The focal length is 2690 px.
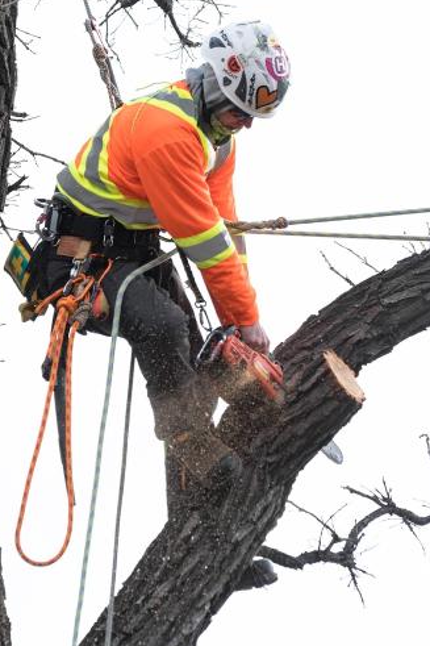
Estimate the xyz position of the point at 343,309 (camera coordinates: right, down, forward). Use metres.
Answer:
(0.43, -0.04, 9.05)

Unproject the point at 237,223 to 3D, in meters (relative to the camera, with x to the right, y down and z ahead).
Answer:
(0.08, -0.37, 9.98)

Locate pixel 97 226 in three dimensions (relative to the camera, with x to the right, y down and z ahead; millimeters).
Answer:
(-411, -337, 9451)

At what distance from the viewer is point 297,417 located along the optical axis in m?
8.72

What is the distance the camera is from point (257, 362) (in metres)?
8.76

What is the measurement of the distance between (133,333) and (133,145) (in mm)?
665

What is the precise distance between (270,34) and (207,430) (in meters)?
1.42

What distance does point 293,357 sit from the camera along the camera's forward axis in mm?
9048

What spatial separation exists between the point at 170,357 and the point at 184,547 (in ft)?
2.97

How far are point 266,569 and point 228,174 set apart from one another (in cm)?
150

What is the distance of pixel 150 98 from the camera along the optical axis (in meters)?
9.21

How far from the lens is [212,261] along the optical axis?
9.02 m

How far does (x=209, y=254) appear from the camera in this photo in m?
8.99

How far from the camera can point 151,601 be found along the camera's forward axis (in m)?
8.31

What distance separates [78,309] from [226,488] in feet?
2.70

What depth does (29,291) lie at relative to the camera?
9.67 m

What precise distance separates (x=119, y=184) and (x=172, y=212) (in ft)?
1.45

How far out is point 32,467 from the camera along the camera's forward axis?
25.9 ft
